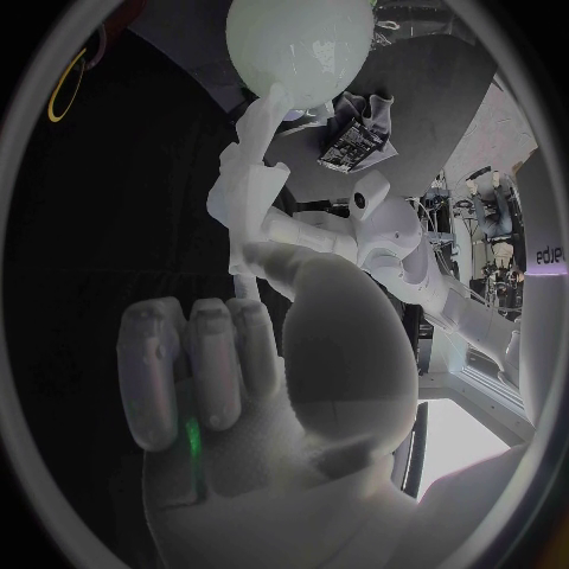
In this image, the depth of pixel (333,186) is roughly 0.570 m.
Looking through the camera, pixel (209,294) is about 0.631 m away.
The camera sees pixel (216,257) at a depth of 0.660 m.
